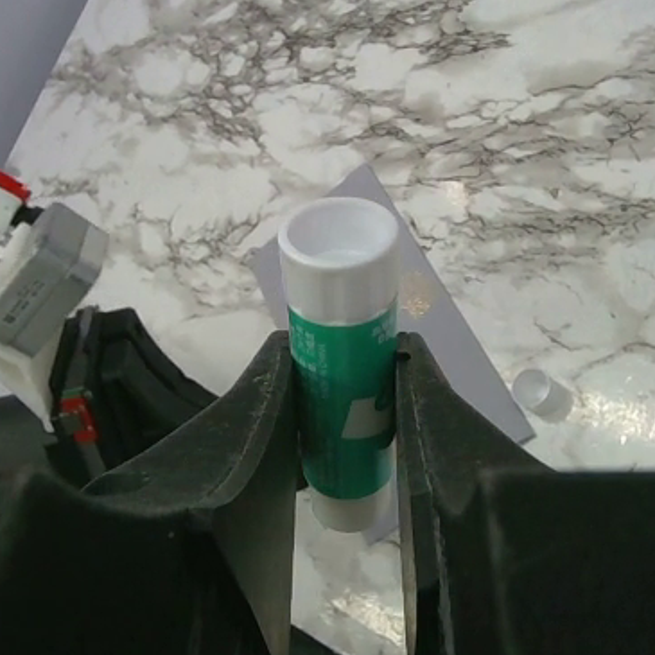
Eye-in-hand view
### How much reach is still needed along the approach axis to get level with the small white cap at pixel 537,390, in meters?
0.099 meters

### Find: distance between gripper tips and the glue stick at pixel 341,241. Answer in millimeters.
42 millimeters

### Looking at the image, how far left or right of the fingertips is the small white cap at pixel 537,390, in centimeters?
8.8 centimeters right

